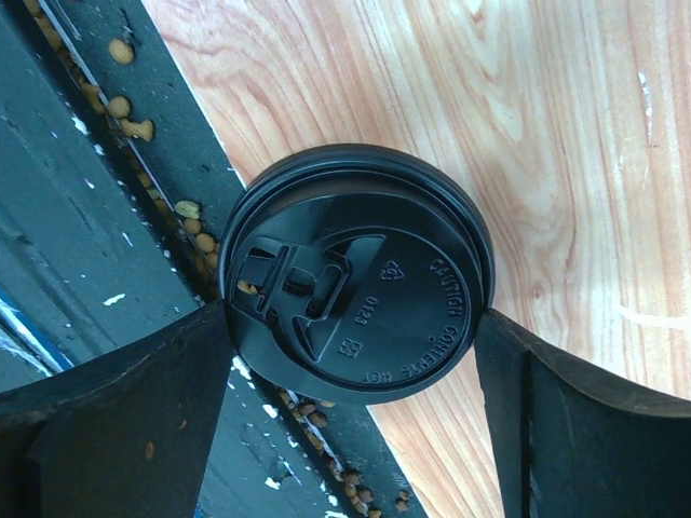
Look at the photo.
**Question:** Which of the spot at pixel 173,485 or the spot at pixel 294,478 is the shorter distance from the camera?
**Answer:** Pretty sure it's the spot at pixel 173,485.

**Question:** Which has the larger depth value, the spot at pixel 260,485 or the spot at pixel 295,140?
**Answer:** Looks like the spot at pixel 260,485.

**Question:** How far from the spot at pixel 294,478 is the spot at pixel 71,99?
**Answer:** Straight line: 16.8cm.

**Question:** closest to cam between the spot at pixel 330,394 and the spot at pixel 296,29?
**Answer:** It looks like the spot at pixel 296,29 is nearer.

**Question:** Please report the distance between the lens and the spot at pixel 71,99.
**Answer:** Around 13.9cm.

